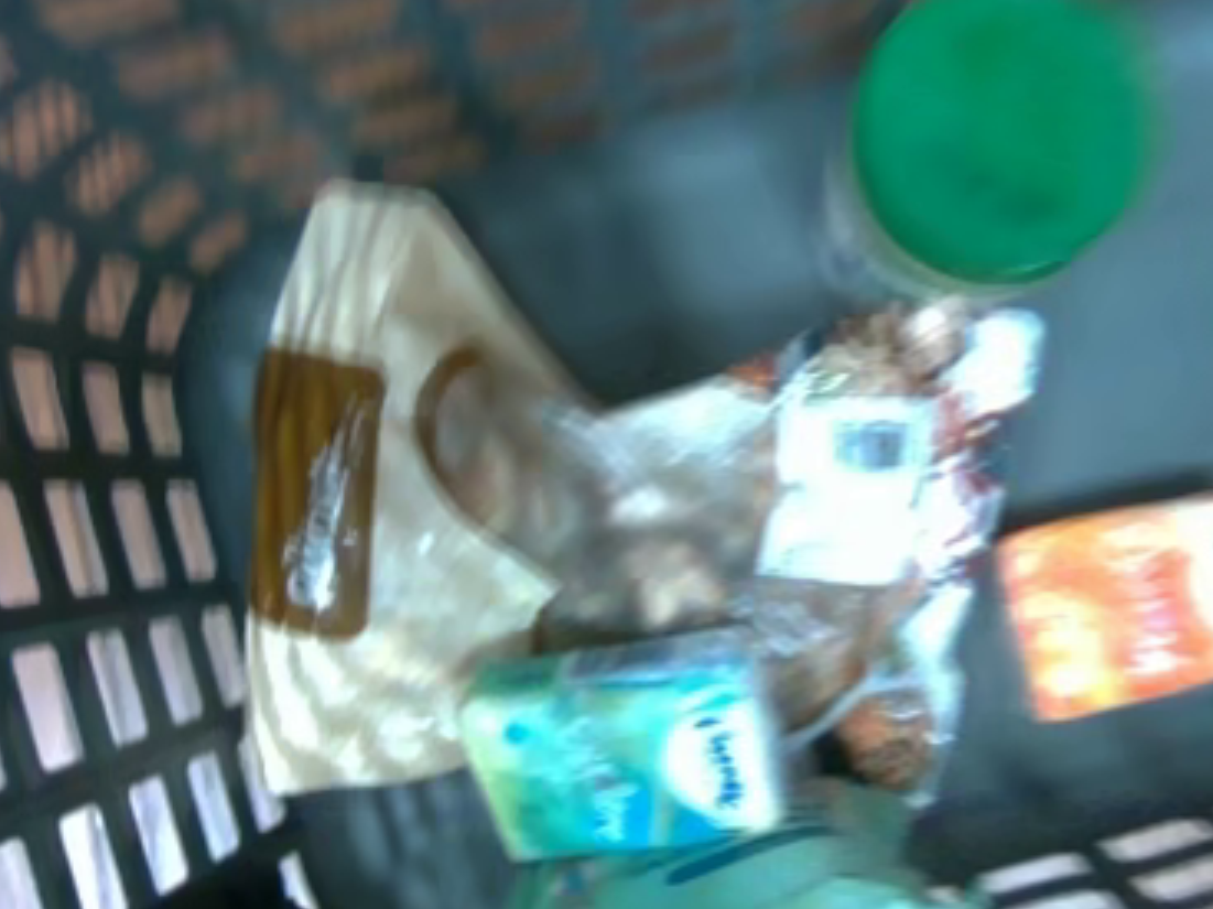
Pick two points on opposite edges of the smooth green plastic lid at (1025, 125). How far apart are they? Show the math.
Real span ~ 6.5 cm
Edge pixels: (854, 125), (1151, 125)
Span in the image = 1151 - 854 = 297 px
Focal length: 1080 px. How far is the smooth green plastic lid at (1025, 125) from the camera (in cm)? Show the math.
Depth = focal length * real span / span in the image = 1080 * 6.5 / 297 = 23.6 cm
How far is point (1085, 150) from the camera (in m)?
0.234
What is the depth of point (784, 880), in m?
0.261
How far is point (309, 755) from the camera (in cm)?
27.4
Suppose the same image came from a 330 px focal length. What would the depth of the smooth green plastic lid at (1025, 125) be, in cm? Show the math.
Depth = focal length * real span / span in the image = 330 * 6.5 / 297 = 7.2 cm
